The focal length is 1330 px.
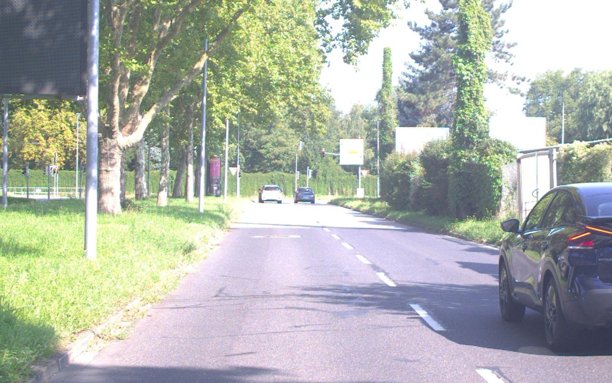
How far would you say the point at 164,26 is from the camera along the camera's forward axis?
4409cm

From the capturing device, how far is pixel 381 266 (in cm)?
2365

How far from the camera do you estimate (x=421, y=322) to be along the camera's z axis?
562 inches

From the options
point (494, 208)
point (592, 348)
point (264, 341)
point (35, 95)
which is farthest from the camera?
point (494, 208)

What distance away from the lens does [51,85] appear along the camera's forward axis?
16062 mm

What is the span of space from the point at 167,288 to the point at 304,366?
25.3 feet

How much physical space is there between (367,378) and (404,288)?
341 inches

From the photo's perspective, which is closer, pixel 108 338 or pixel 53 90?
pixel 108 338

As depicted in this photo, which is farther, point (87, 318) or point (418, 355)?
point (87, 318)

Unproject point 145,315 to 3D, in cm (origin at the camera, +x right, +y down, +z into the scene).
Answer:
(-182, 139, 1513)

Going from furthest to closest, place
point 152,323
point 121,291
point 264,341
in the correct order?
point 121,291
point 152,323
point 264,341

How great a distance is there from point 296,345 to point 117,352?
1645 millimetres

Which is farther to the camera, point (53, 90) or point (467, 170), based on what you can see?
point (467, 170)

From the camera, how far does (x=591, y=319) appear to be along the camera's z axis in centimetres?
1108

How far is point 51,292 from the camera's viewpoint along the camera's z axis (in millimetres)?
13634

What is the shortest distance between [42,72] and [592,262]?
311 inches

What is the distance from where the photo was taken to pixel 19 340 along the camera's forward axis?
10.2 m

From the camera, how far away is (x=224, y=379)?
34.2 feet

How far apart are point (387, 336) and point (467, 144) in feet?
101

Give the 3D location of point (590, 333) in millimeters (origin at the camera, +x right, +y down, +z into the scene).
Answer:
(2387, 1180, 11182)

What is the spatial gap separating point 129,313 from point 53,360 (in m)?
4.28

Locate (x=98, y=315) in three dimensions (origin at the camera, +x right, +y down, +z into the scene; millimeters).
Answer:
(-2016, 1193, 12959)

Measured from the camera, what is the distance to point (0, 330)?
1027cm
